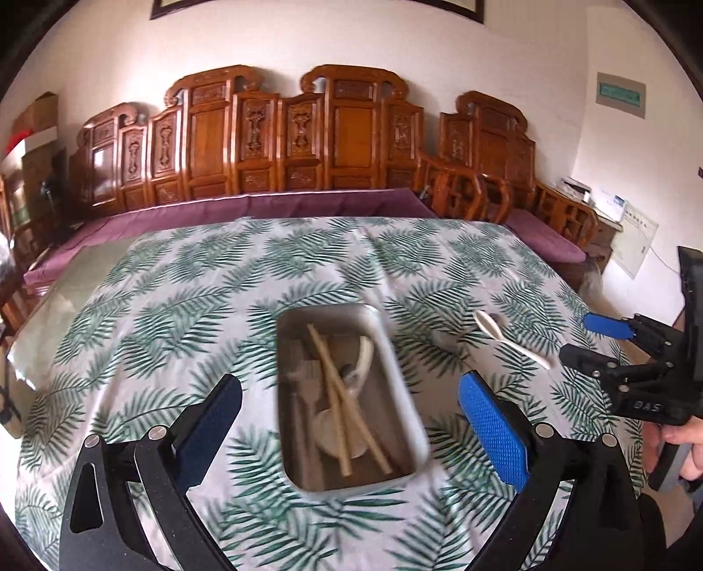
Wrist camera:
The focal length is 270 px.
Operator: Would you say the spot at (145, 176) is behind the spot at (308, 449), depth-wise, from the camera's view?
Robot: yep
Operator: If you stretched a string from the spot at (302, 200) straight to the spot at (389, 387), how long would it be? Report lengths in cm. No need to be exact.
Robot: ~94 centimetres
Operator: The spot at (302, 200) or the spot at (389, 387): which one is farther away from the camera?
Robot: the spot at (302, 200)
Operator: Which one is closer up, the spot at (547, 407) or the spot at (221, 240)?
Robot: the spot at (547, 407)
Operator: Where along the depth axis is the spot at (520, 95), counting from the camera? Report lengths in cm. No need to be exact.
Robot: ~106 centimetres
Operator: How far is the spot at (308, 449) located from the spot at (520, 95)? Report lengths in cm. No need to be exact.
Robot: ~196 centimetres
